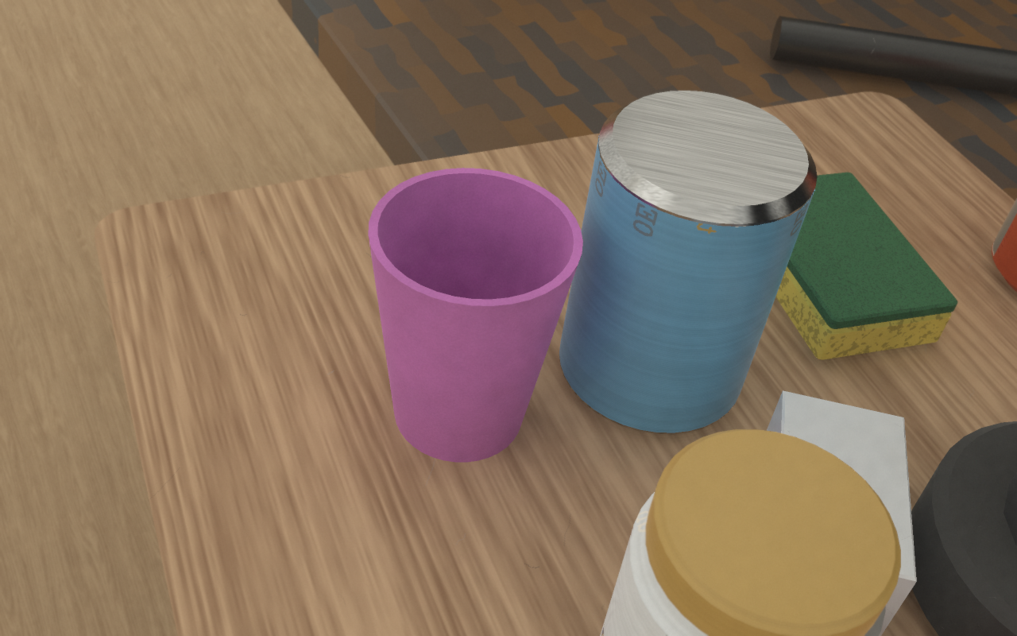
What's the 3D distance the sponge located at x=859, y=277 to the can located at x=681, y=257? Tell me briefly.
Answer: ~13.9 cm
I need to know which is nearer the camera, the sponge located at x=859, y=277 or the cup located at x=462, y=343. Tell me briefly.
Answer: The nearer one is the cup.
Find the distance between the can located at x=681, y=257 and the camera. Tell me briefly.
Answer: Roughly 34.6 cm.
The surface at x=994, y=243 is how far from the camera? Tell me briefly.
Answer: About 50.4 cm from the camera.
What's the distance from my viewpoint to the surface at x=783, y=272? Tell me briefly.
Answer: The camera is 37.2 cm from the surface at x=783, y=272.
What is the direct line distance between the cup located at x=462, y=343 and the surface at x=783, y=272? Tell me briefly.
Answer: I'd say 11.7 cm.
Taking depth into account, what's the distance between the surface at x=442, y=178 and the surface at x=684, y=144? Tell me briefly.
Answer: Estimated: 8.2 cm.
I'd like the distance from the camera to the surface at x=990, y=71. Tell me briefly.
Answer: 60.6 cm.
